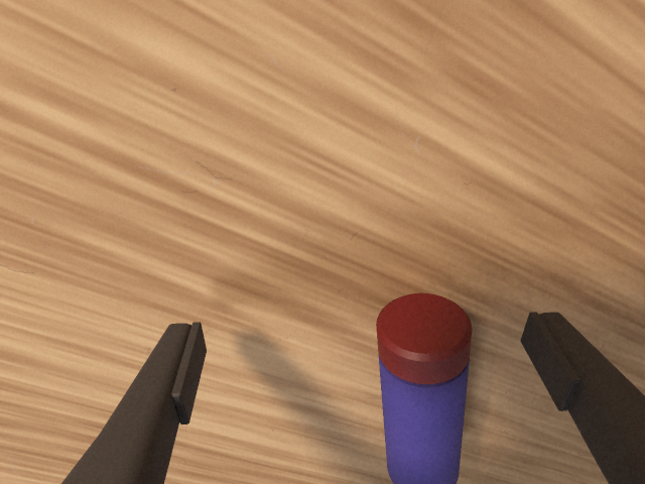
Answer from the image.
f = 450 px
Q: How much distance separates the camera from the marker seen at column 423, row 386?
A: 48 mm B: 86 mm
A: B
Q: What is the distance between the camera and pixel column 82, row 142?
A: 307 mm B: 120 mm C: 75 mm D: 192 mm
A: C
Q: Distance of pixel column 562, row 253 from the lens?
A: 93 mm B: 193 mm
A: A
